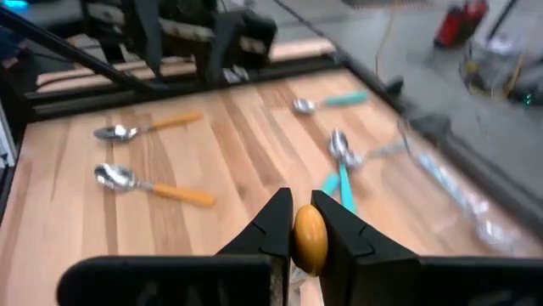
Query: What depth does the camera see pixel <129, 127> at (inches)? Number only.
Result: 20.8
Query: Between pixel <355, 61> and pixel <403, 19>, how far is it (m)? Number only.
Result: 3.359
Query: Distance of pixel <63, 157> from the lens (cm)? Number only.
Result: 46.5
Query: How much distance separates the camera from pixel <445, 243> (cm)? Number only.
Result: 40.3
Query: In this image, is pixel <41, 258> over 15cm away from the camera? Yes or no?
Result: yes
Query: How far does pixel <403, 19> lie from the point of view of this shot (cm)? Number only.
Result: 343.5
